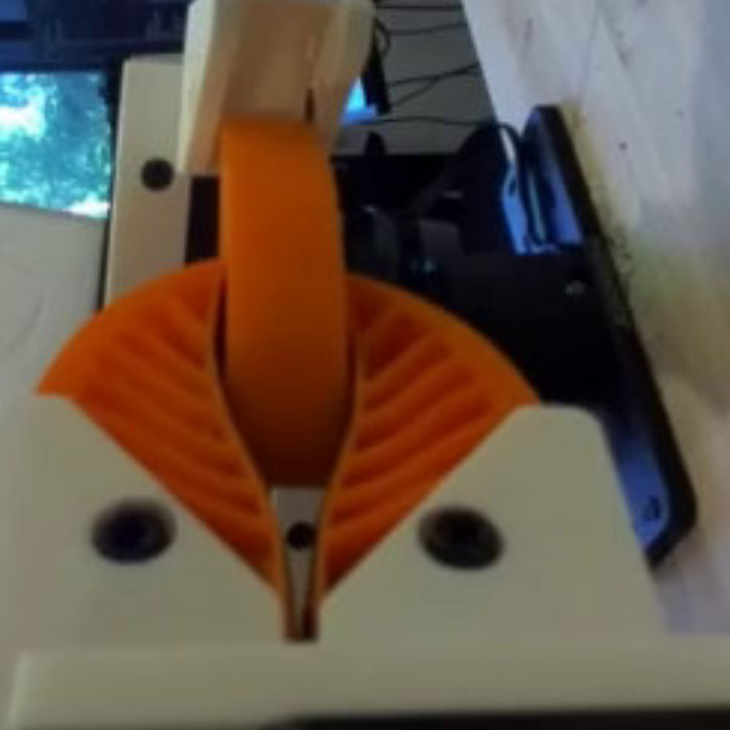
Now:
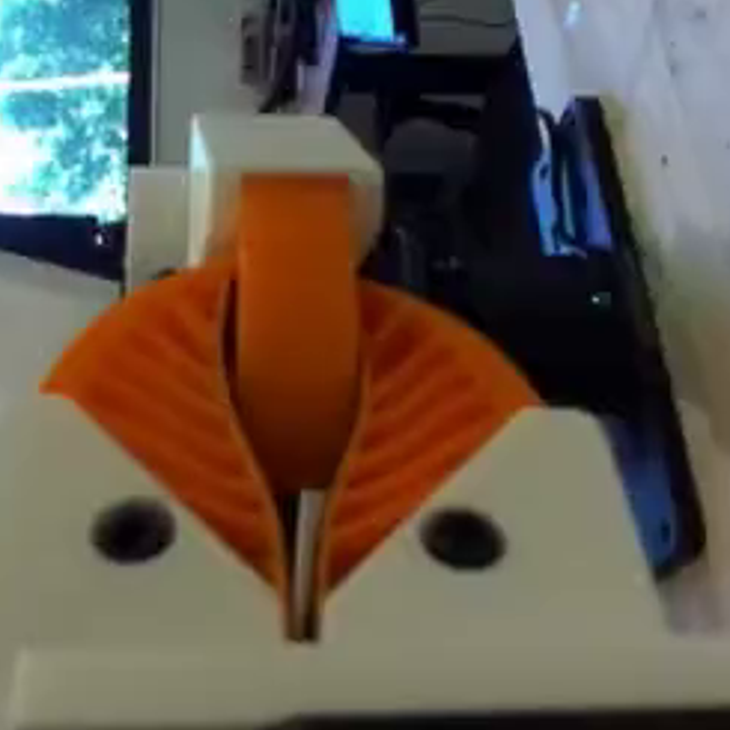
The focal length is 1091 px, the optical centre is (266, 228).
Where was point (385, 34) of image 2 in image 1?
[357, 105]
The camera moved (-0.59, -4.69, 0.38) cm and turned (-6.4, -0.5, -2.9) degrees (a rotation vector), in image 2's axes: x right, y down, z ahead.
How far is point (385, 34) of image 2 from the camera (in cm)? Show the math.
Same point in image 1: (357, 105)
Lens distortion: small
With the camera's turn undone = (357, 105) rotated by (6.4, 0.5, 2.9) degrees = (378, -15)
Disparity in y = -15 - 34 = -49 px
Pixels from centre = -15 - 228 = -243 px
Depth = (focal length * move down - pixels from centre * move ahead) / disparity = (1091 * (-4.69) - (-243) * 0.38) / (-49) = (-5116.79 - (-92.34)) / (-49) = -5024.45 / (-49) = 102.5 cm
